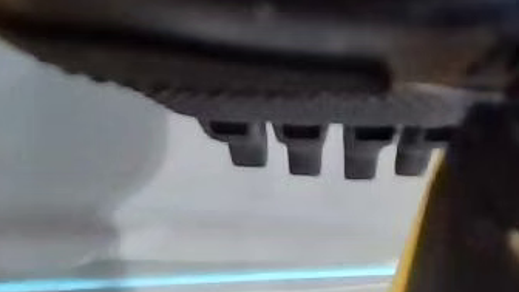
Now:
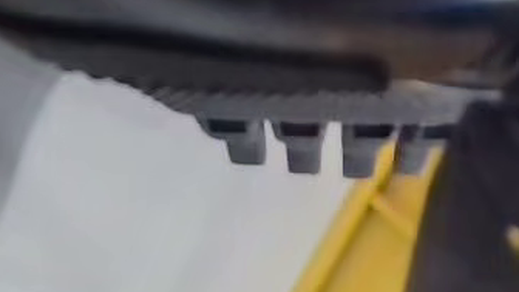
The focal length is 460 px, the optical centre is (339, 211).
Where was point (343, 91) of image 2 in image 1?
on the gripper
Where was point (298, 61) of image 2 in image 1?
on the gripper
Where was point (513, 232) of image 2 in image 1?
on the gripper
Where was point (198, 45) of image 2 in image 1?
on the gripper
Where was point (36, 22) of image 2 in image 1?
on the gripper
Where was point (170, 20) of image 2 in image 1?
on the gripper
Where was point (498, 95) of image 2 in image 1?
on the gripper
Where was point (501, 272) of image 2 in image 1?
on the gripper
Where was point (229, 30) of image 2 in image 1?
on the gripper
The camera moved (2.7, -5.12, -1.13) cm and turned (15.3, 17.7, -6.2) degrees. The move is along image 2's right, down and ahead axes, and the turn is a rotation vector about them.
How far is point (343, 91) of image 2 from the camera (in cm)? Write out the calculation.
In image 1: it moves with the camera, so can't triangulate
Depth: about 6.8 cm
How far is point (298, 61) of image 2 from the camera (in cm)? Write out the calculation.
In image 1: it moves with the camera, so can't triangulate
Depth: about 5.9 cm
